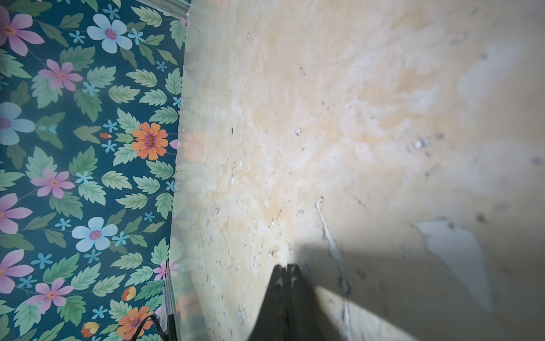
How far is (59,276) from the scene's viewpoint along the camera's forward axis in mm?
489

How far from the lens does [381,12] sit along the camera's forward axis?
0.060m

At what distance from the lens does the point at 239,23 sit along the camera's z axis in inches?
7.18

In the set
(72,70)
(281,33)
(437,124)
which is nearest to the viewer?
(437,124)

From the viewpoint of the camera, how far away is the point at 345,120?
0.228ft

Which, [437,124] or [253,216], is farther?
[253,216]

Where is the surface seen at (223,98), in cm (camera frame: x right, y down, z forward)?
(-6.3, -7.1, 21.1)

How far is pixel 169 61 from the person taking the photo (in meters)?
0.565

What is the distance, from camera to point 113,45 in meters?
0.501

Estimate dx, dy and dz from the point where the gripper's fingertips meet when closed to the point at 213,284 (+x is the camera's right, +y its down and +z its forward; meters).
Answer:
(-0.072, 0.068, 0.110)

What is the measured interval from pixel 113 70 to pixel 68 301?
578 mm

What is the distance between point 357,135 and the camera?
0.212ft

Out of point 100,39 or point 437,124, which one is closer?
point 437,124

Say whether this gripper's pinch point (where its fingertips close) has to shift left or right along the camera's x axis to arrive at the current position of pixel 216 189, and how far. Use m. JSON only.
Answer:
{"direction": "left", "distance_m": 0.073}

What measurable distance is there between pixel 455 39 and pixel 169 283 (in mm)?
661

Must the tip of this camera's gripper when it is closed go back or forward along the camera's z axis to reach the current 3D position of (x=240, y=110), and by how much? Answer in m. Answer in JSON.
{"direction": "forward", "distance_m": 0.072}

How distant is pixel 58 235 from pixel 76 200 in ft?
0.286

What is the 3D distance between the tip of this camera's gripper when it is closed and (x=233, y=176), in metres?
0.097

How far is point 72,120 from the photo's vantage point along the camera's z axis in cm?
47.4

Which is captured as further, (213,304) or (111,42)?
(111,42)

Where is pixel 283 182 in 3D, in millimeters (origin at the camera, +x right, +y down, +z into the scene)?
(2, 8, 102)

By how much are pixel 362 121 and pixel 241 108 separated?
0.123 metres

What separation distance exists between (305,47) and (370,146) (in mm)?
65

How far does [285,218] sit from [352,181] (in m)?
0.044

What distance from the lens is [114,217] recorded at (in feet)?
1.744

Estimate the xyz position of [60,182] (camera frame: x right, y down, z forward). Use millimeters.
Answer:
(-548, 36, 473)

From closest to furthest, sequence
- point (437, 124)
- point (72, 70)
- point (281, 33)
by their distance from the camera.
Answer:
point (437, 124) < point (281, 33) < point (72, 70)
